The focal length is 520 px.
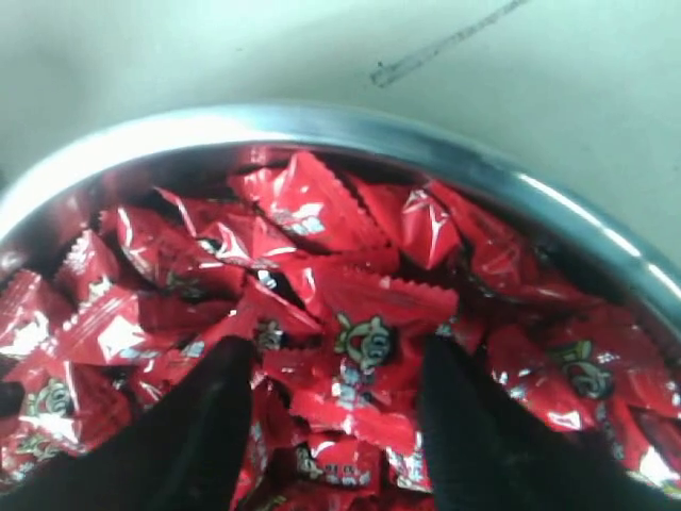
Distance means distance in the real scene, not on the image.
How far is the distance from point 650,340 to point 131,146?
117 millimetres

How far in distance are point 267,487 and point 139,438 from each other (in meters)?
0.087

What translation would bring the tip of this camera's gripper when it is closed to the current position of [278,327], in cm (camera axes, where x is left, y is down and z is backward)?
(1.6, -0.6, -2.2)

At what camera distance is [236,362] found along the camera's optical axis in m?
0.102

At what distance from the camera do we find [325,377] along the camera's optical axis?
0.127 metres

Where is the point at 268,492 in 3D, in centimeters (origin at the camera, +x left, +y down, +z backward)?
(2.0, 7.3, -14.9)

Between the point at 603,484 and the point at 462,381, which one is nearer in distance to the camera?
the point at 603,484

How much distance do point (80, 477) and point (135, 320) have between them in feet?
0.223

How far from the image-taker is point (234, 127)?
10.5cm

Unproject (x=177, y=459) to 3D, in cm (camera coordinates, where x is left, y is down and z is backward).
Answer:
(2.1, 3.0, -7.0)

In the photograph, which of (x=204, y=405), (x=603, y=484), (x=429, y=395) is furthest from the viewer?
(x=429, y=395)

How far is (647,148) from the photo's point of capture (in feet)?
0.404

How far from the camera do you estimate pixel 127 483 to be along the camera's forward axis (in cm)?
6.4

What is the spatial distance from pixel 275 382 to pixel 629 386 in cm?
8.7

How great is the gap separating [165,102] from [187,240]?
0.132ft

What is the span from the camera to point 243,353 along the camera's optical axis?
10.7 cm

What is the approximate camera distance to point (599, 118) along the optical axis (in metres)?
0.124

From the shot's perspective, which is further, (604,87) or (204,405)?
(604,87)

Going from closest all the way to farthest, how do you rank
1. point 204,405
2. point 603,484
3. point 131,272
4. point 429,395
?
point 603,484 → point 204,405 → point 429,395 → point 131,272

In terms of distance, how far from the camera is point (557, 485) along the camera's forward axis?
0.207 feet

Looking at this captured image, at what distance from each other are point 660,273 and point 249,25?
110mm

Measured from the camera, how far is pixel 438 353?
10.5 cm

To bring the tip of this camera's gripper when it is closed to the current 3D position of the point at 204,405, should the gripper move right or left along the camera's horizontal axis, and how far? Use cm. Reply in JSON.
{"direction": "left", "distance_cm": 2.1}

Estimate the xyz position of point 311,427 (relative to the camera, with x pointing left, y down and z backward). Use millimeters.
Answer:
(8, 54, -145)

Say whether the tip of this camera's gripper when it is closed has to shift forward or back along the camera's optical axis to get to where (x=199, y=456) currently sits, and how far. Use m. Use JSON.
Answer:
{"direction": "back", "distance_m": 0.039}

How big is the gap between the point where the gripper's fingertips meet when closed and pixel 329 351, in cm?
0.8

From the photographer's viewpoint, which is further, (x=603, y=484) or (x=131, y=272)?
(x=131, y=272)
